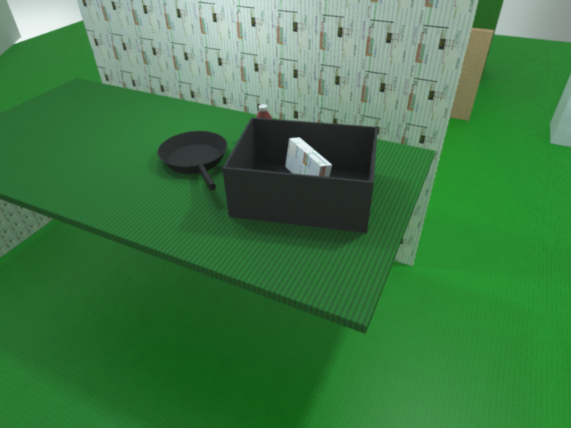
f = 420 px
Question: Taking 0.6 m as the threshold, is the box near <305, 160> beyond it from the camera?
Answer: yes

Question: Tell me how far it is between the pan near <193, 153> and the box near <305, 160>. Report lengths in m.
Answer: 0.50 m

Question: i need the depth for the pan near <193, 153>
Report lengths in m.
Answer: 1.51 m

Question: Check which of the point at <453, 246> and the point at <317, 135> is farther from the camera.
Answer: the point at <453, 246>

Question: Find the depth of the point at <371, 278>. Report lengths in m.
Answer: 1.04 m

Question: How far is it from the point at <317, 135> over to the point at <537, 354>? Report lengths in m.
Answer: 1.27 m

